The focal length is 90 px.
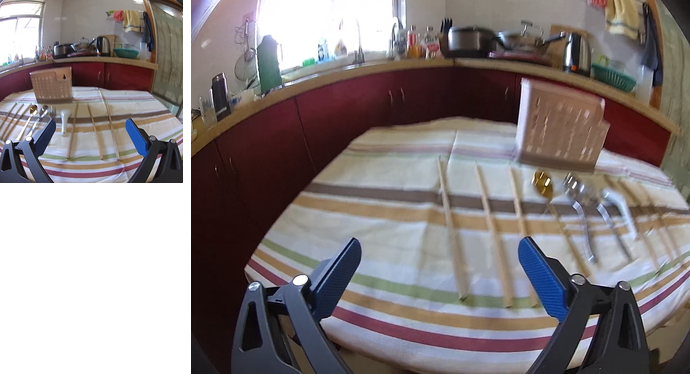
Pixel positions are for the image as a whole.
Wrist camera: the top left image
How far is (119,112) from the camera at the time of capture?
30.4 cm

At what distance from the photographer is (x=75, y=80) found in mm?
898

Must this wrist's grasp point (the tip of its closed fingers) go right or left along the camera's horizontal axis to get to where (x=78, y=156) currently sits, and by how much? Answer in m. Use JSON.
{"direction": "left", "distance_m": 0.028}

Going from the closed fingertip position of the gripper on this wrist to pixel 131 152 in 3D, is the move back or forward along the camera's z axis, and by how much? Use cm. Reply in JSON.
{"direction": "forward", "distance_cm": 2.4}

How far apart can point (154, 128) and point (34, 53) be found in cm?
180.7

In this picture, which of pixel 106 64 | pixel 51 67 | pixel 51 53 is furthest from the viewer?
pixel 51 53

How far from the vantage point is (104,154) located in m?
0.154

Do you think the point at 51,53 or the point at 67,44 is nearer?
the point at 67,44

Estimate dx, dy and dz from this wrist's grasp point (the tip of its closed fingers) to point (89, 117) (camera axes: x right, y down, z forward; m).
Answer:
(-0.004, 0.043, 0.153)

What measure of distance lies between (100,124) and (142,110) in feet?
0.636

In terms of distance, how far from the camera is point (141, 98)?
0.411 metres

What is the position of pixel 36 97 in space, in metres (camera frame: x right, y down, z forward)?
(-0.260, 0.025, 0.351)

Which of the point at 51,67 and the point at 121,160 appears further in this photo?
the point at 51,67

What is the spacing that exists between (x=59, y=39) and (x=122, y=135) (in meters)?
2.043

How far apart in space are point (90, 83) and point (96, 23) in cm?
107.9

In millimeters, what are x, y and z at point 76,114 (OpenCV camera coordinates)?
(-52, 81, 293)

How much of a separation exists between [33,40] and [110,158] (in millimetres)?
1932

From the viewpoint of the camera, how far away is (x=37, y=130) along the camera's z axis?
21.0 centimetres

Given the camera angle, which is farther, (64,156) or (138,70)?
(138,70)

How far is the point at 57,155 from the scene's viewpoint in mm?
145

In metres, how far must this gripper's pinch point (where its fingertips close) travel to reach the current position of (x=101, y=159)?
0.105

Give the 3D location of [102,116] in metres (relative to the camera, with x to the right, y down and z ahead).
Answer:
(0.037, 0.084, 0.286)

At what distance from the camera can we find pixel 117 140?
18.9 centimetres

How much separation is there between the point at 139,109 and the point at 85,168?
11.59 inches

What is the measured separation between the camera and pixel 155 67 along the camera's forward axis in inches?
17.57

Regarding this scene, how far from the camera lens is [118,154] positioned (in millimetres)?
148

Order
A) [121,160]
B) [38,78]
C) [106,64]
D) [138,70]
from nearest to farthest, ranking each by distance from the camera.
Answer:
[121,160] < [38,78] < [138,70] < [106,64]
